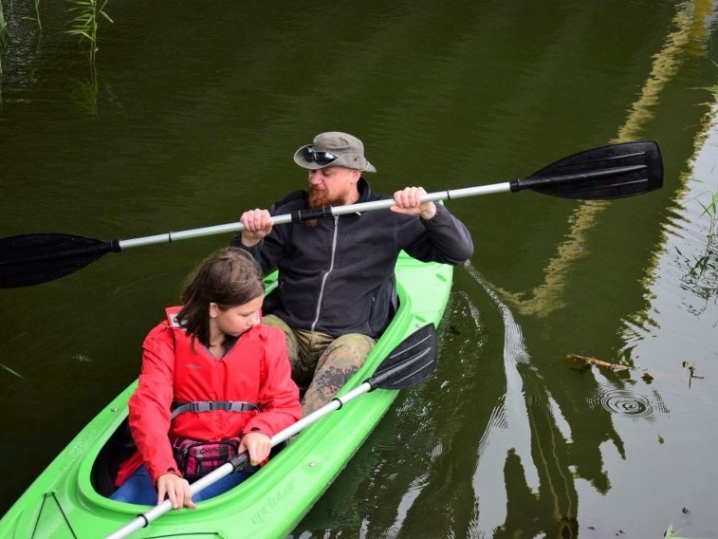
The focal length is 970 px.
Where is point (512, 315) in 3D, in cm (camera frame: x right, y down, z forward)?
(91, 27, 575)

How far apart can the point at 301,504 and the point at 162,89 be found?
6159 mm

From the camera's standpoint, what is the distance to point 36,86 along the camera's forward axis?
29.1 feet

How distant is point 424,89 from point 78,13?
412 centimetres

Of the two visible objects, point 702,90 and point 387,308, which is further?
point 702,90

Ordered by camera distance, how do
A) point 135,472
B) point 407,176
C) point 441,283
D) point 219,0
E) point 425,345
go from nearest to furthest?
1. point 135,472
2. point 425,345
3. point 441,283
4. point 407,176
5. point 219,0

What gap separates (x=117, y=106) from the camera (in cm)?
858

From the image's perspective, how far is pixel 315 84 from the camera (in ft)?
31.0

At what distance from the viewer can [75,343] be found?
513cm

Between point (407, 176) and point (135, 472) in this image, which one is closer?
point (135, 472)

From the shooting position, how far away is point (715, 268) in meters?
6.43

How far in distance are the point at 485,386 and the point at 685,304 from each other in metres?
1.72

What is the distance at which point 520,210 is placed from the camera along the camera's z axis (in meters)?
7.17

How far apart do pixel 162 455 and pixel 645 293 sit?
3801 millimetres

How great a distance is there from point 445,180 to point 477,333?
7.69ft

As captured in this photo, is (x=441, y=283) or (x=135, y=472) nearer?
(x=135, y=472)

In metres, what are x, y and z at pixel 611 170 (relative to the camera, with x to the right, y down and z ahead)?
(1.23, -0.49, 4.76)

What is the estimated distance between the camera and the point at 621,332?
5650 mm

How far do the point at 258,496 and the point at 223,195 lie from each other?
381 cm

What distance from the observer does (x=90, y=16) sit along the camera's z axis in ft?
30.2

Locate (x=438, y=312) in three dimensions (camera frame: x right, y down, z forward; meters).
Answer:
(0.41, 0.22, 5.04)

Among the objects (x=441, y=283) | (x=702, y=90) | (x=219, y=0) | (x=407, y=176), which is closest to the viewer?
(x=441, y=283)

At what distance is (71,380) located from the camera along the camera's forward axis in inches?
190
